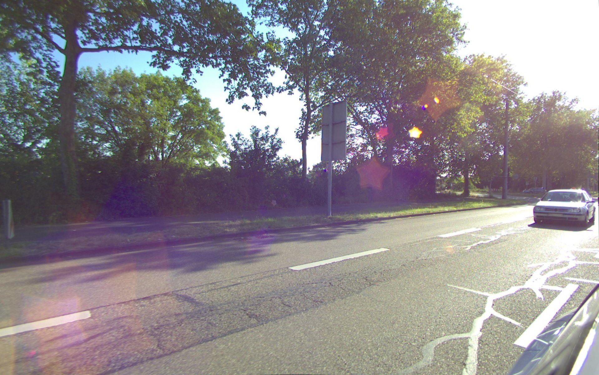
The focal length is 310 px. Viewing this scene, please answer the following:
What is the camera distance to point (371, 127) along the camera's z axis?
87.2ft

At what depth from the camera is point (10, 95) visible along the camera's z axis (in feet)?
48.2

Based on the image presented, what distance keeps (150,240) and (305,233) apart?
4.22 meters

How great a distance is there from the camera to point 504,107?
1493 inches

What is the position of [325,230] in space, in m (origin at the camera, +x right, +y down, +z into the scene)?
(0.99, 1.45, 10.08)

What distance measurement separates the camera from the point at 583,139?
157ft

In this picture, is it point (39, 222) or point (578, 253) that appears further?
point (39, 222)

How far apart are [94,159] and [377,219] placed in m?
11.4

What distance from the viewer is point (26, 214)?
9502 millimetres

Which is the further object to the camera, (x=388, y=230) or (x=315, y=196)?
(x=315, y=196)

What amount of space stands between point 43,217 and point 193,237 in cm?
546

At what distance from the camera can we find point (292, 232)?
941cm

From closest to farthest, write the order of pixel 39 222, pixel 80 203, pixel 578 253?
pixel 578 253
pixel 39 222
pixel 80 203

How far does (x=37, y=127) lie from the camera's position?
10886mm

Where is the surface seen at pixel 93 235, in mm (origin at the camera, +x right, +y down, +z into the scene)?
(-5109, 1246, 7844)

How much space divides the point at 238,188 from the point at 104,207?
6228mm

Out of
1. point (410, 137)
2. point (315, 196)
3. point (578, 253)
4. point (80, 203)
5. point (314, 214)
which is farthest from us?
point (410, 137)

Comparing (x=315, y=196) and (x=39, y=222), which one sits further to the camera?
(x=315, y=196)

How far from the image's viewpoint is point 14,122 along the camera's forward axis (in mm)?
15925

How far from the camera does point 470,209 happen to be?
18684 millimetres

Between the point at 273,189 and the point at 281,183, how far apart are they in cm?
138

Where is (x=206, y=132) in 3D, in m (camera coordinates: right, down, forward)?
(-12.72, -7.04, 44.45)

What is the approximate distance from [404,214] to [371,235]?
6.52 metres
